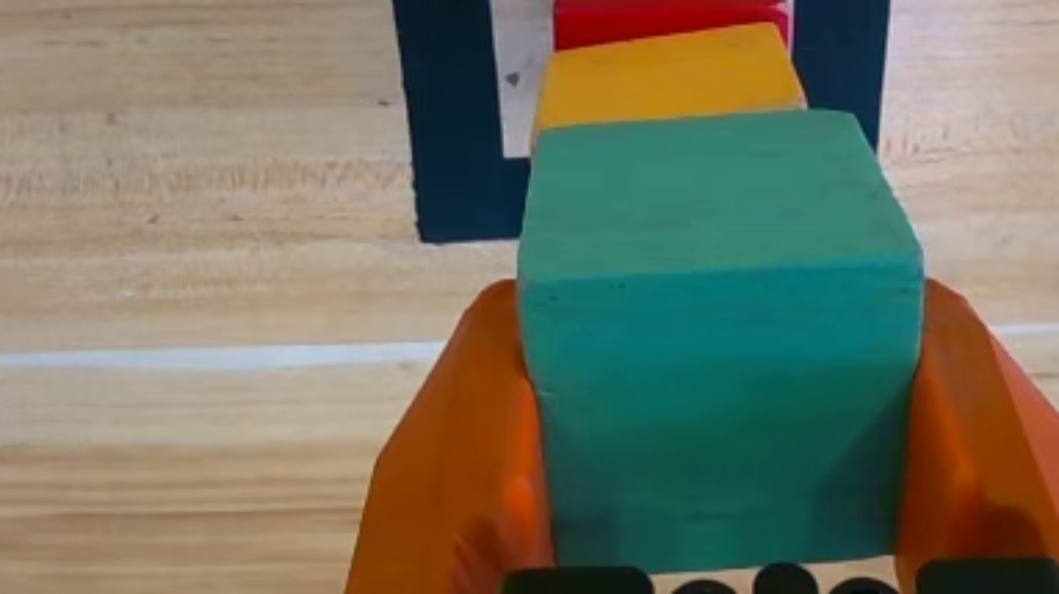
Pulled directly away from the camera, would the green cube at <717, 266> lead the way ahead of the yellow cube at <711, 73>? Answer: no
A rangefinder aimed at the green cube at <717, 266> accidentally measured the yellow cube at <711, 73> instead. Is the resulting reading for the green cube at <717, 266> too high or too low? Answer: too high
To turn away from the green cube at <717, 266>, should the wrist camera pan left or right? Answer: left
